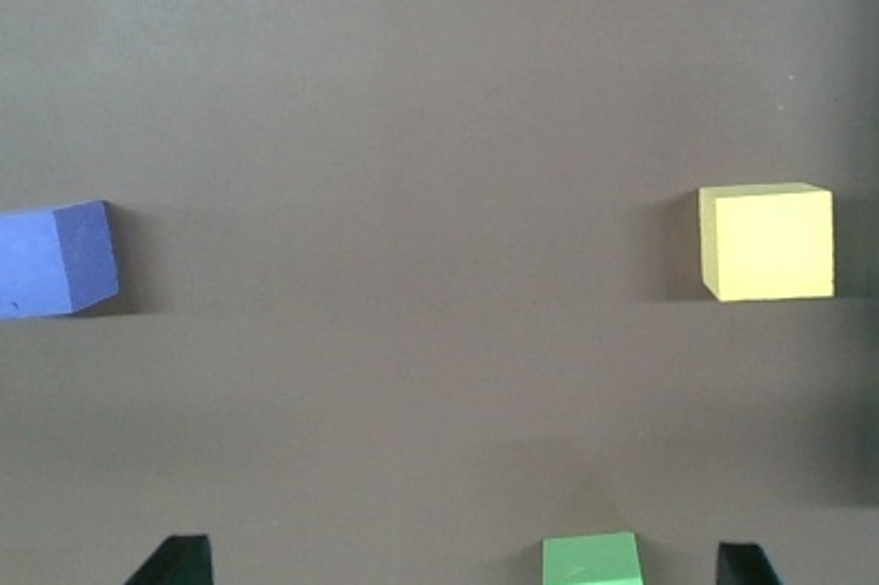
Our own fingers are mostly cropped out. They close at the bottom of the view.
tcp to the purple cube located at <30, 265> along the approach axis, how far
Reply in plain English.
The approach-axis offset between the TCP and the purple cube located at <30, 265> is 34 cm.

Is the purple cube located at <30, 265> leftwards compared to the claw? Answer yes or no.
yes

